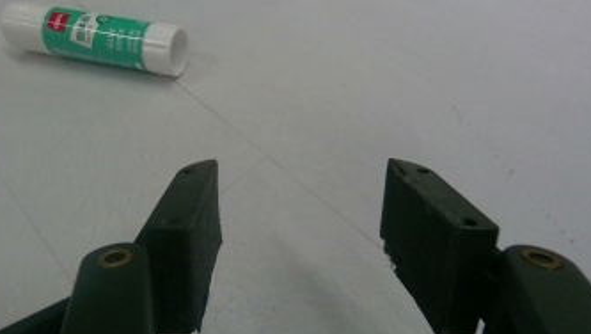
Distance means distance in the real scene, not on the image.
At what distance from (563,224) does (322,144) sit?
10.3 centimetres

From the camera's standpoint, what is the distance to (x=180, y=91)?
0.195 meters

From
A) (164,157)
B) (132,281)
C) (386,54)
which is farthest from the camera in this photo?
(386,54)

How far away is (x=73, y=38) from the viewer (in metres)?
0.187

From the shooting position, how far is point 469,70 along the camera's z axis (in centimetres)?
21.6

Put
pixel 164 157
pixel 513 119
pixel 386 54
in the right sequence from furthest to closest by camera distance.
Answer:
pixel 386 54 > pixel 513 119 > pixel 164 157

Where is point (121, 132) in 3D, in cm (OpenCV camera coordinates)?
(-8.3, -1.7, 17.8)

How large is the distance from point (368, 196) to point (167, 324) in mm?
109

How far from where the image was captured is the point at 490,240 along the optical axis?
2.84 inches

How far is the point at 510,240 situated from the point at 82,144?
0.618 feet

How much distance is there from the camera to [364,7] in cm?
24.6

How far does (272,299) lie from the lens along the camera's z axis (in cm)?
13.8

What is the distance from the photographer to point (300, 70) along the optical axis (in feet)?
0.687

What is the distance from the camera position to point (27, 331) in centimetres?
5.8

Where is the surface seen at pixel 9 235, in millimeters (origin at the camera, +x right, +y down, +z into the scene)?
(-114, 27, 145)

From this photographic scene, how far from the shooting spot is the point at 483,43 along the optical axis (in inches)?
9.06

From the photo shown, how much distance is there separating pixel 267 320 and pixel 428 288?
7.0 cm

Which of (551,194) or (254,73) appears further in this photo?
(254,73)

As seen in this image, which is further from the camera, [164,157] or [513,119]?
[513,119]

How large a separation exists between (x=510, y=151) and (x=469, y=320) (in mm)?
132

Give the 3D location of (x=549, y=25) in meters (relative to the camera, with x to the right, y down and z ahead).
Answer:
(0.153, -0.085, 0.244)

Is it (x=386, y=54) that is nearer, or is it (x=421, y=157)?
(x=421, y=157)

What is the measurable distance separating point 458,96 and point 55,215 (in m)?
0.197
